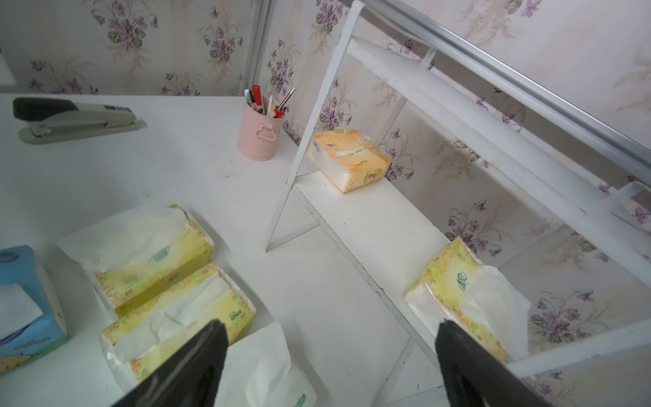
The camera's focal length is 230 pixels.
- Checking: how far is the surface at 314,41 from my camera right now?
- 24.3 inches.
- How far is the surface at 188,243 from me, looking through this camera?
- 12.5 inches.
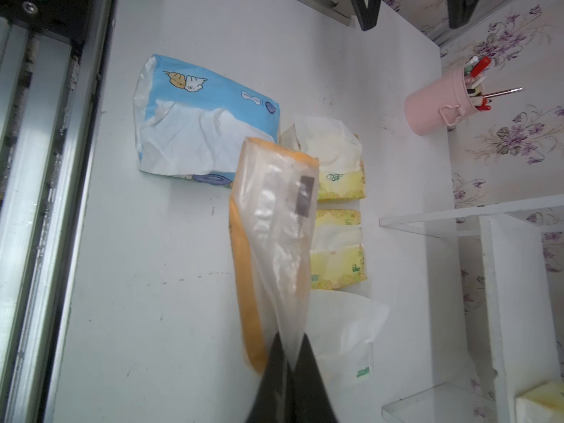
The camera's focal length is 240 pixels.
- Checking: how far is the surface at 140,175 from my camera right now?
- 9.8 inches.
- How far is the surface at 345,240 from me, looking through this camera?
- 12.6 inches.
